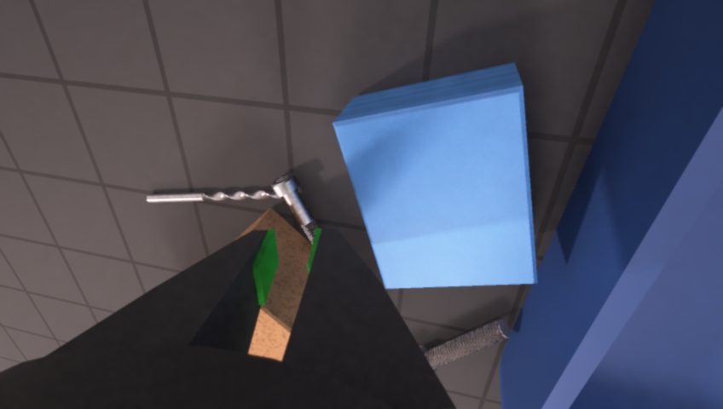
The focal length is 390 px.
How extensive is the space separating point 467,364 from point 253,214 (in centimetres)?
11.6

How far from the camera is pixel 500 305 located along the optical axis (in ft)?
0.508

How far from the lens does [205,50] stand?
0.127m

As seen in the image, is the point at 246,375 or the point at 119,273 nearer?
the point at 246,375

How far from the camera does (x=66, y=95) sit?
0.495ft

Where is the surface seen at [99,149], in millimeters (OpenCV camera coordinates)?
(-108, -23, 162)

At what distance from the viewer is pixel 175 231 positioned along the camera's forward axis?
17.7 cm

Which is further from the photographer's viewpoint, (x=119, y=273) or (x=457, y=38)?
(x=119, y=273)

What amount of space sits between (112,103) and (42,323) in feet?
0.637

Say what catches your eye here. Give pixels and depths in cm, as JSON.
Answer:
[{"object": "block", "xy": [444, 179], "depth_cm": 10.4}, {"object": "bolt", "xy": [296, 203], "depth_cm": 14.3}]

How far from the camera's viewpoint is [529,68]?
0.108 meters

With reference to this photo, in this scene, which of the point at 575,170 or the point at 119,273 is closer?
the point at 575,170

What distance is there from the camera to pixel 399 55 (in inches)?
4.48

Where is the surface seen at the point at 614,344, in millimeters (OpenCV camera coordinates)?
(95, 53, 148)

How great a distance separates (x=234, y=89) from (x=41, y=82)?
8.2 cm

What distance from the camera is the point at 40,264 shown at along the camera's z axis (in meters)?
0.218

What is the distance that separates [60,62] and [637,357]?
241 millimetres

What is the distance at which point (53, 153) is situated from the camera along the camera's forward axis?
0.169 meters
